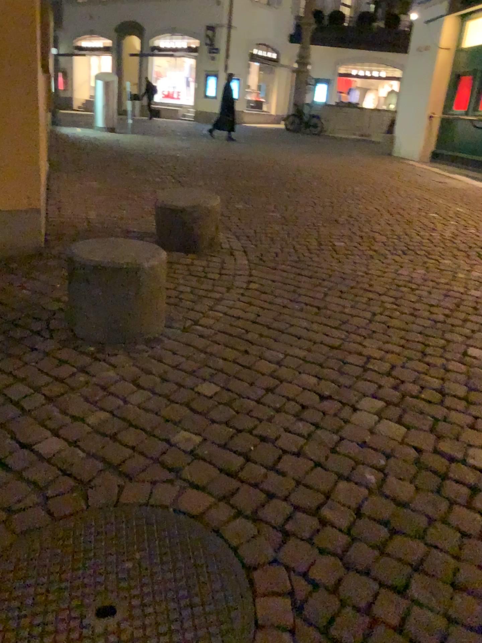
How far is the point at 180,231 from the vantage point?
152 inches

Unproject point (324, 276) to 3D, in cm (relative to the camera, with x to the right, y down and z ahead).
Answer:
(60, -27, 379)

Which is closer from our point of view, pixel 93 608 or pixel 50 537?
pixel 93 608

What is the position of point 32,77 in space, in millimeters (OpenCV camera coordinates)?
(-1268, -1445, 3250)

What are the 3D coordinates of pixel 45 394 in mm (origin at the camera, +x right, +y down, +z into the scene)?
(-829, 340, 2262)

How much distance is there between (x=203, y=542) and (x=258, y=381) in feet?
3.14

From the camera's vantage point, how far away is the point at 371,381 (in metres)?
2.43

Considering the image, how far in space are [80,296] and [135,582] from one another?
1544 millimetres

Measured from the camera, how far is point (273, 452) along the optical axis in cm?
194

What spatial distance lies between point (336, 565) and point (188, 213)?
9.67 feet

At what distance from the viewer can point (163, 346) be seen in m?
2.69

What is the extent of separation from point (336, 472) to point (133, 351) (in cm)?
123

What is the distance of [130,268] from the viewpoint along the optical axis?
8.54 ft

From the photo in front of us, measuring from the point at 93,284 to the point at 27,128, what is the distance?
4.72 feet

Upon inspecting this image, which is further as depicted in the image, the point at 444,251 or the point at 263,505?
the point at 444,251

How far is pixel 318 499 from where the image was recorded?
5.63ft

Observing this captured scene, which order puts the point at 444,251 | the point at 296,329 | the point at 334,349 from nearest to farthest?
the point at 334,349
the point at 296,329
the point at 444,251

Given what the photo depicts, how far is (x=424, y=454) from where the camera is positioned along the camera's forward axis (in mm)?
1947

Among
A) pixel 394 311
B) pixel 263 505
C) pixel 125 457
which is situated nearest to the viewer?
pixel 263 505

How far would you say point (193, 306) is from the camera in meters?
3.19

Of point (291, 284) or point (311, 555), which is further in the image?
point (291, 284)

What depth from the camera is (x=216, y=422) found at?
2109 mm

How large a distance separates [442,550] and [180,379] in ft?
4.19
